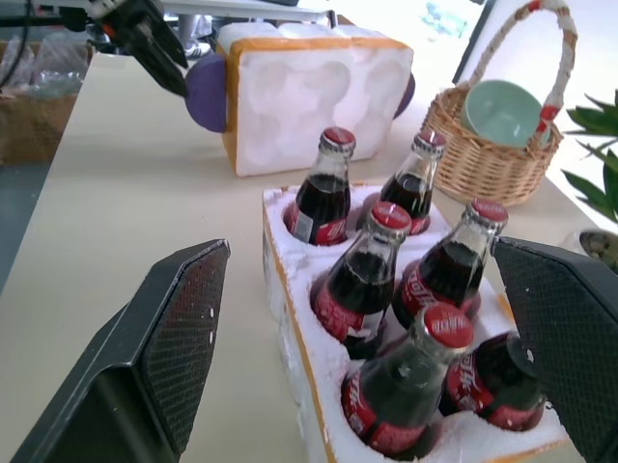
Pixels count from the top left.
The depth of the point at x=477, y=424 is 9.0 inches.
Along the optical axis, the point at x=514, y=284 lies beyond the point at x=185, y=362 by 0.8 inches.
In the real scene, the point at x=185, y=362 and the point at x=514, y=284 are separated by 3.1 inches, point to point.
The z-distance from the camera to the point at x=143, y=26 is 16.1 inches.
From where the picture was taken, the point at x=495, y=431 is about 9.0 inches away.
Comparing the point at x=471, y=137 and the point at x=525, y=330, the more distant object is the point at x=471, y=137.
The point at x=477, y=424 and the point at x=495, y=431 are 0.5 inches apart.
